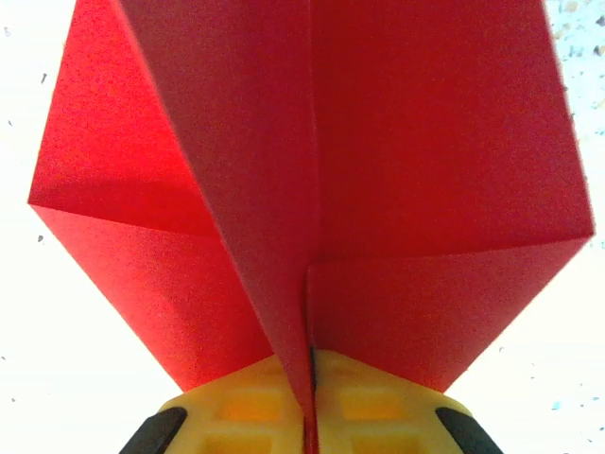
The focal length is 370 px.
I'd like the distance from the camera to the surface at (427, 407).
63 mm
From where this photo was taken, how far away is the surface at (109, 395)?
108 mm
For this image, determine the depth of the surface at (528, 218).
73 mm
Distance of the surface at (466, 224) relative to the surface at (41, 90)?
93 mm
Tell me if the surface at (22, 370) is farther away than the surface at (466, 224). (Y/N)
Y
